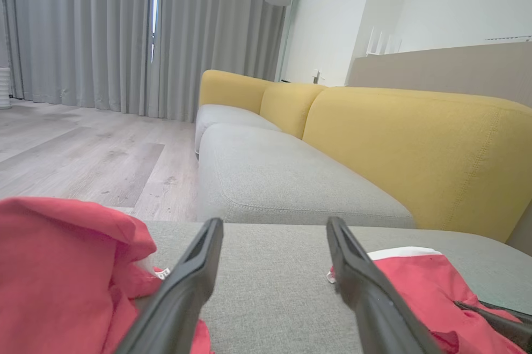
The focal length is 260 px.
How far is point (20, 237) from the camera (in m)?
0.121
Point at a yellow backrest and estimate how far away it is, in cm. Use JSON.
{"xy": [450, 149], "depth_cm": 69.6}
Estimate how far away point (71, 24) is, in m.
2.617
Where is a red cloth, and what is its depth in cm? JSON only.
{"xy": [37, 279], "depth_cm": 12.5}
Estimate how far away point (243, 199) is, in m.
0.586
